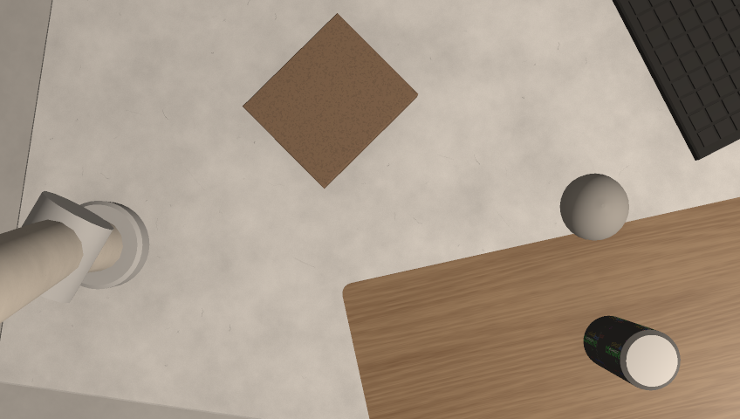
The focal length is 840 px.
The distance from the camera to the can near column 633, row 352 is 29.0 in.
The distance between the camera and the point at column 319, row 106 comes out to 33.6 in.
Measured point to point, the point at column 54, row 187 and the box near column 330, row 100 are 11.8 in apart.
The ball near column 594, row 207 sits 31.8 in from the camera.
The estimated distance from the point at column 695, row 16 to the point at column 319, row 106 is 15.6 in.
